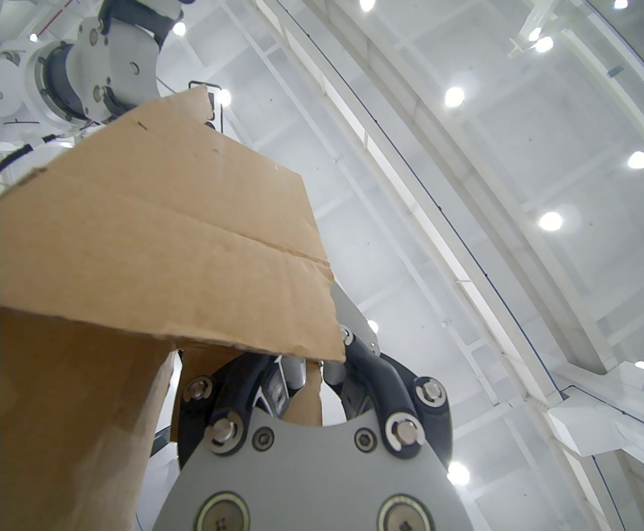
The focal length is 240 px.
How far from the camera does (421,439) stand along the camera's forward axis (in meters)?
0.059

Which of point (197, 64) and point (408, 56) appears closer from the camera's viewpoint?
point (408, 56)

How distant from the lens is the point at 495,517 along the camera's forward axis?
13.391 ft

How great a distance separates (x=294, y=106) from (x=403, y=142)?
9.876 feet

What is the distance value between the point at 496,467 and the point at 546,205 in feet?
16.455

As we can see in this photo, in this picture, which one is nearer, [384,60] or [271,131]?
[384,60]

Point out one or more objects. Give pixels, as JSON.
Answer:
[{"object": "carton", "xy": [150, 227]}]

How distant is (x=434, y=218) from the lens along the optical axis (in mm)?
4119

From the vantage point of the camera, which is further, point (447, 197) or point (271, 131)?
point (271, 131)

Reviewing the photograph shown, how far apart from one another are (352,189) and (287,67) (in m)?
3.468

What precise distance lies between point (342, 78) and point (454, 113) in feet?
7.093

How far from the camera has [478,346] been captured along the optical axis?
4.563 meters

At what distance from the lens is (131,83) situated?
0.536 ft

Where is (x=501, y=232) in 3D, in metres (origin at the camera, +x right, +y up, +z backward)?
(3.330, 0.707, -4.120)

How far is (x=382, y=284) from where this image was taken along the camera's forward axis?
545.0 cm

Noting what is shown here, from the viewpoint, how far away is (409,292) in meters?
5.221

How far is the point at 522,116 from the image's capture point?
4033 millimetres

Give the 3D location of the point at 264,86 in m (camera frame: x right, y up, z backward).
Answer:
(-1.242, 4.732, -5.939)
